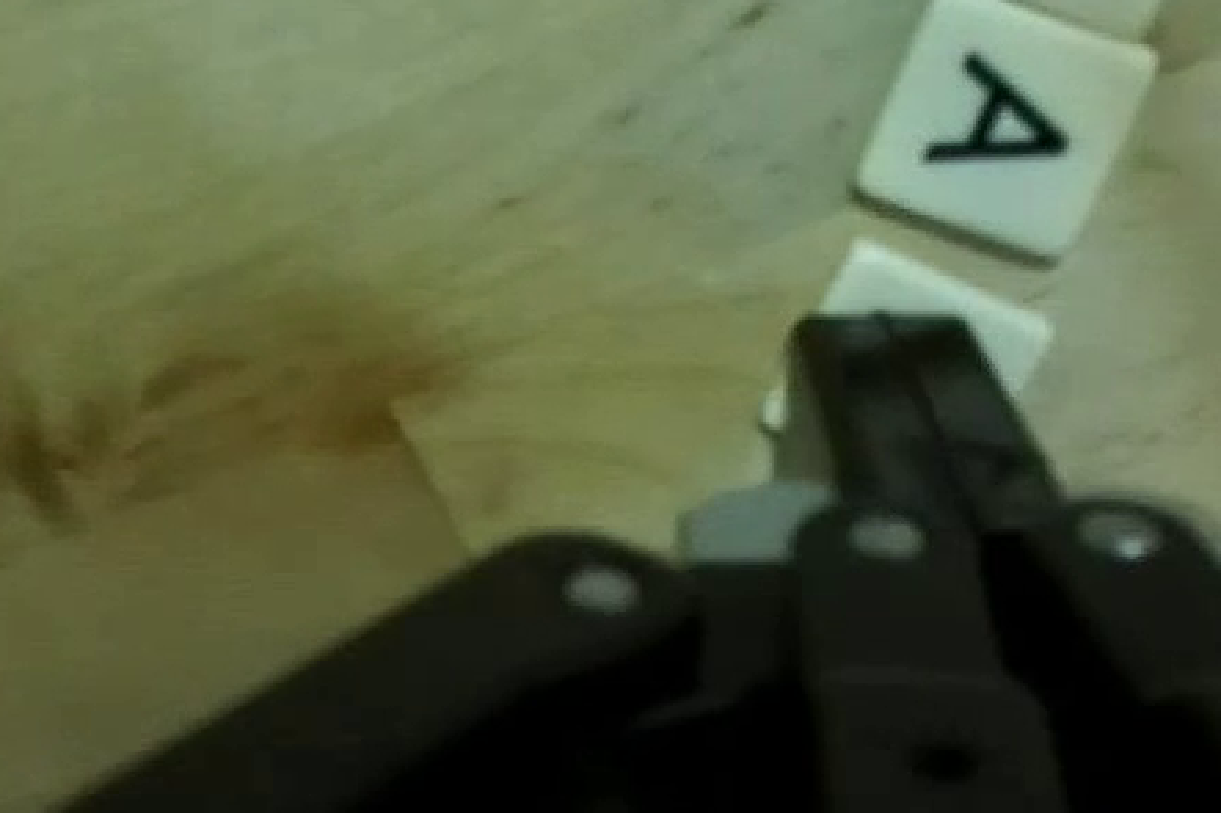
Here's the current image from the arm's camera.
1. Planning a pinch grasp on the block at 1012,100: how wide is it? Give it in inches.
0.8 in
